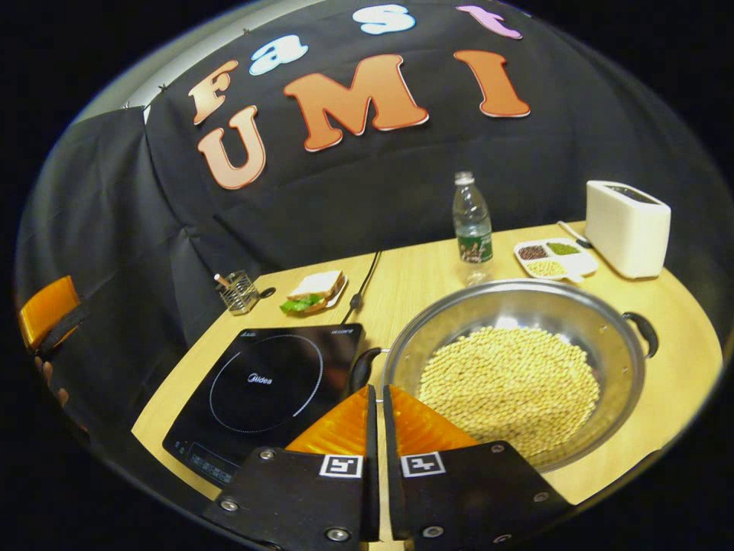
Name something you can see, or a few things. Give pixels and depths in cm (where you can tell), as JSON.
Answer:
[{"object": "small glass holder", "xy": [238, 291]}, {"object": "steel pot", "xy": [617, 359]}, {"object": "white toaster", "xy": [628, 227]}, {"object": "black induction cooktop", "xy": [265, 383], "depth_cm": 28.5}, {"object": "water bottle", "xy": [471, 222]}, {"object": "sandwich plate", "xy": [314, 292], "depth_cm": 49.8}]

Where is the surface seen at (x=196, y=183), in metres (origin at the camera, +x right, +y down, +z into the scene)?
(-0.682, -0.421, 0.734)

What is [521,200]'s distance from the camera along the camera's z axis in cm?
57.9

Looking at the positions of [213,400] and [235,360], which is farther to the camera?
[235,360]

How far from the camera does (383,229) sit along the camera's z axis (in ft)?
2.37

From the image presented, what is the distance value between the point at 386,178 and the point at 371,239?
215mm

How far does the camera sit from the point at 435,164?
586mm

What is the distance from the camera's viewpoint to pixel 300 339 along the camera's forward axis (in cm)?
35.5

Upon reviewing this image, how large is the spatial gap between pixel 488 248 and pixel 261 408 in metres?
0.43

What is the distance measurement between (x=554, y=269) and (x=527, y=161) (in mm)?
407

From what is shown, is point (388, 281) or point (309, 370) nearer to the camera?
point (309, 370)

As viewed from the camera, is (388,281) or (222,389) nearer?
(222,389)

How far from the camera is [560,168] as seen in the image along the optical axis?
19.25 inches

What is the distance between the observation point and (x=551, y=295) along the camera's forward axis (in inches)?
9.70

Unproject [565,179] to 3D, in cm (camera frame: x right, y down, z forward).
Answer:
(60.2, -34.1, 50.2)

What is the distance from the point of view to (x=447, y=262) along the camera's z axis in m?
0.54

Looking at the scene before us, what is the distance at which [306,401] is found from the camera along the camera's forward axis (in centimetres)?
24.5

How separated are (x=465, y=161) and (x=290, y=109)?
0.55m
